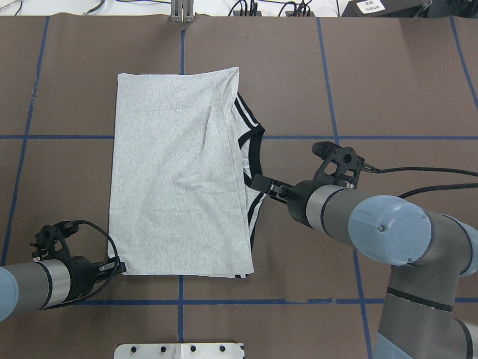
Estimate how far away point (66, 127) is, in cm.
90.3
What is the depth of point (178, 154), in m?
0.874
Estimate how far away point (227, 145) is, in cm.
86.9
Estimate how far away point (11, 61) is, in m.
0.978
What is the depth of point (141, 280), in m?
0.769
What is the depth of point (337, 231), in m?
0.458
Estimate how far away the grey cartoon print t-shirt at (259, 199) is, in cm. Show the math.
Actual size ≈ 36.5 cm
Edges: (253, 271), (265, 127)
Size in the image = sqrt((265 - 253)^2 + (271 - 127)^2) = 144 px
Focal length ≈ 350 px
Depth = focal length * actual size / size in the image = 350 * 36.5 / 144 = 88.7 cm
